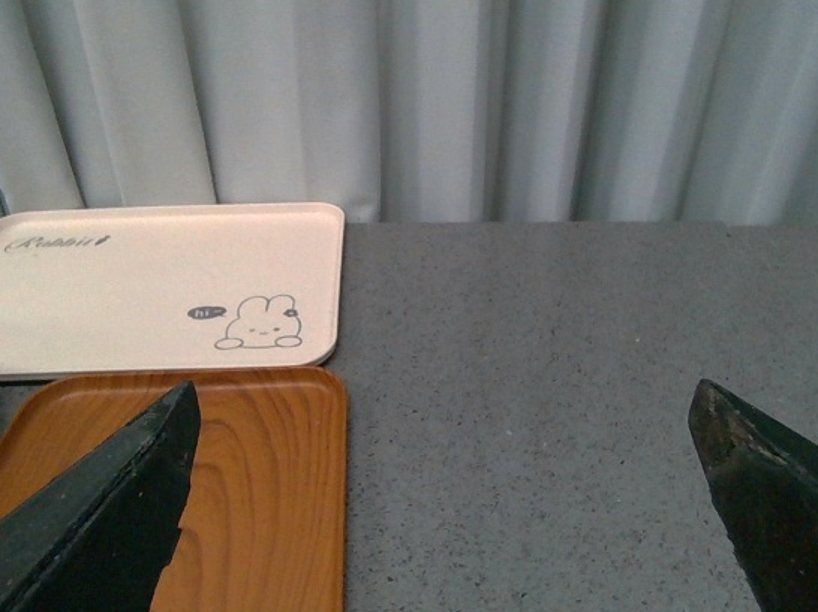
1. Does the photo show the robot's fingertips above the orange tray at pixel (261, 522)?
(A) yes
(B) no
A
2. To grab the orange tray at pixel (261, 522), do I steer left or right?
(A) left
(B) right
A
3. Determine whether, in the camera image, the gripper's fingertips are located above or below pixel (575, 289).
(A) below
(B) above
A
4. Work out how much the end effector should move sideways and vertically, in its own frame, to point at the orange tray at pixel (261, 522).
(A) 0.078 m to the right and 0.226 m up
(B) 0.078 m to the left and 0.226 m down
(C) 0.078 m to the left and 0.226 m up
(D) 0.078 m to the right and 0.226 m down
B
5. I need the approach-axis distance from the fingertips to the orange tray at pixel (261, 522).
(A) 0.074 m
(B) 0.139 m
B
